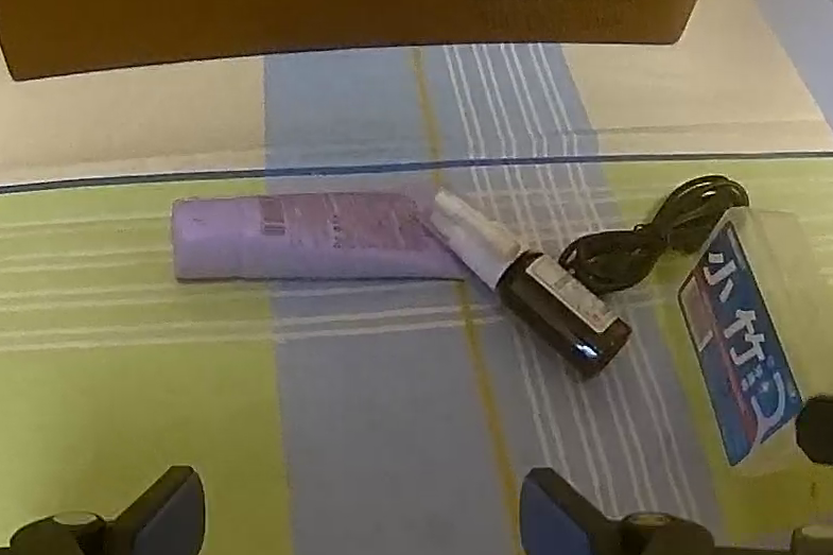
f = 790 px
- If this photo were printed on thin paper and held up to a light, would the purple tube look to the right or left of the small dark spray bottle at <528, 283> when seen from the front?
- Left.
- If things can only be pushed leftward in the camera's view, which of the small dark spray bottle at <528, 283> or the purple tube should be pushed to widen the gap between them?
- The purple tube.
